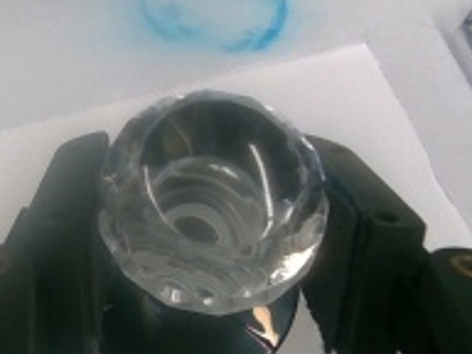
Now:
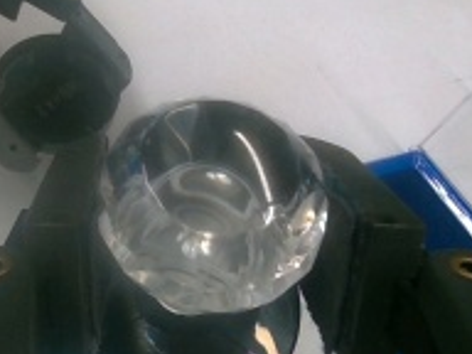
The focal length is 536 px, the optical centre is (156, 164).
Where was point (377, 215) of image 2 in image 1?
on the gripper
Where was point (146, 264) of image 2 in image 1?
moved
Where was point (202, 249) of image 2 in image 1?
moved
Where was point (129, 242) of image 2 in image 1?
moved
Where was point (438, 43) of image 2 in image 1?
out of view
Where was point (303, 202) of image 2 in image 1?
moved
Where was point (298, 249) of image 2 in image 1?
moved
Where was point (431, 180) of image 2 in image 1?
out of view
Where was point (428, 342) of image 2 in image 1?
on the gripper
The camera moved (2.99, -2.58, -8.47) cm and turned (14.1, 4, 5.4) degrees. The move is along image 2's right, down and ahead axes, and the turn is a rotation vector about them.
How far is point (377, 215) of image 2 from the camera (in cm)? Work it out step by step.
Match in image 1: it moves with the camera, so can't triangulate
Depth by eye ≈ 7.7 cm
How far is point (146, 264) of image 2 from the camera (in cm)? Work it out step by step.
Match in image 1: it moved, so can't triangulate
Depth by eye ≈ 8.0 cm
